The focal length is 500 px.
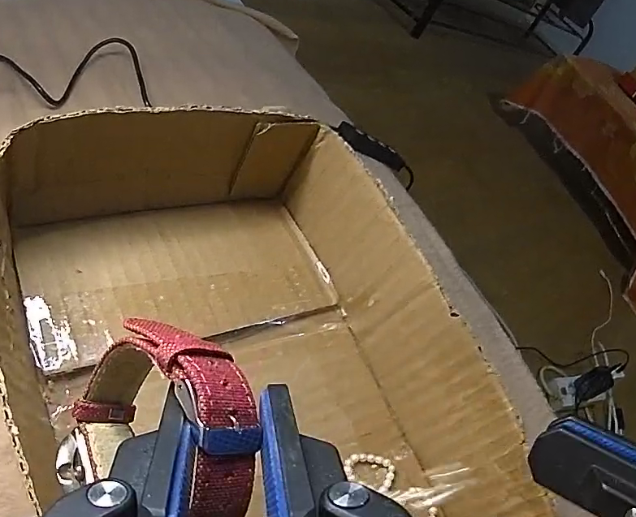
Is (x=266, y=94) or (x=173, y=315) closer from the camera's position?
(x=173, y=315)

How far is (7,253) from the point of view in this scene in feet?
0.588

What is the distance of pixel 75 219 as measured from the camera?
22.5cm

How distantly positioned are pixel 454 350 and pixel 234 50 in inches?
12.42

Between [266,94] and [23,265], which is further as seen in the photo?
[266,94]

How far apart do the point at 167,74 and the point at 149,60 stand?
21mm

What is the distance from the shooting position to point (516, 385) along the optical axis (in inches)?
12.51

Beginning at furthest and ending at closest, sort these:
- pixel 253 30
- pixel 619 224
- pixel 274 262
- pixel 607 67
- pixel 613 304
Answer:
pixel 607 67 → pixel 619 224 → pixel 613 304 → pixel 253 30 → pixel 274 262

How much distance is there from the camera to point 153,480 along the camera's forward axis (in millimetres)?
80

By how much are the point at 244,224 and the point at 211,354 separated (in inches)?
6.50

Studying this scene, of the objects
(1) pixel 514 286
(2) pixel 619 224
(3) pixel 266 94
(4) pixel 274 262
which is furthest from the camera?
(2) pixel 619 224

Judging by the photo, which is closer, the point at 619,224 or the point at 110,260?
the point at 110,260

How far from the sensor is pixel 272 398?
0.364 feet

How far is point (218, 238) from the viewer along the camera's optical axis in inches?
10.19

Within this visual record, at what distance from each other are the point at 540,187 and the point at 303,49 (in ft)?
2.486

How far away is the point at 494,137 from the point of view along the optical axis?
1385 millimetres

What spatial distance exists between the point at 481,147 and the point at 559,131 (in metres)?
0.335

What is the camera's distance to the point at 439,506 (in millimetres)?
220

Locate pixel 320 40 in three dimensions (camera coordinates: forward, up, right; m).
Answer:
(1.288, 0.595, 0.024)

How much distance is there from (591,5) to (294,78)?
2274mm

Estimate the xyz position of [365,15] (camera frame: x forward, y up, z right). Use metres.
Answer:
(1.569, 0.825, 0.188)

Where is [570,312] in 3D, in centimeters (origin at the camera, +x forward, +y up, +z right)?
(103.2, -11.6, 58.0)

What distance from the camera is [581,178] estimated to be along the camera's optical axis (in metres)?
1.394
